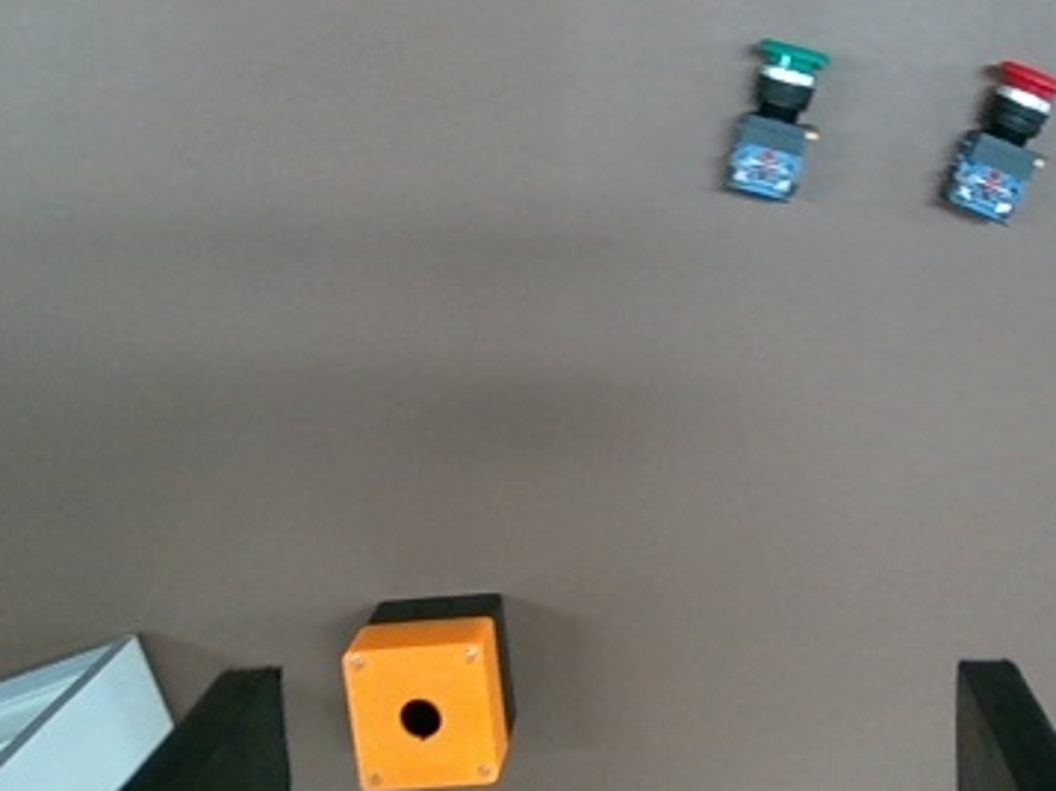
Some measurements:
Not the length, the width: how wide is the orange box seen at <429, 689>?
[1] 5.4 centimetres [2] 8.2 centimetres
2
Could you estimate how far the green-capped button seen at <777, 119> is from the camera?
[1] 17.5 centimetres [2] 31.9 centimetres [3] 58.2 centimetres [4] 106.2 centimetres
3
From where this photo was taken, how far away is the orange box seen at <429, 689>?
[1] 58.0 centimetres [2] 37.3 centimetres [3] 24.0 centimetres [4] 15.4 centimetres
1
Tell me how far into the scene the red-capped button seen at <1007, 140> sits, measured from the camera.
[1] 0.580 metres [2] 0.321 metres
1
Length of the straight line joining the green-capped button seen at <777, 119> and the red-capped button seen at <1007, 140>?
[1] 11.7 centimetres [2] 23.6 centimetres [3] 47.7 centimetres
1
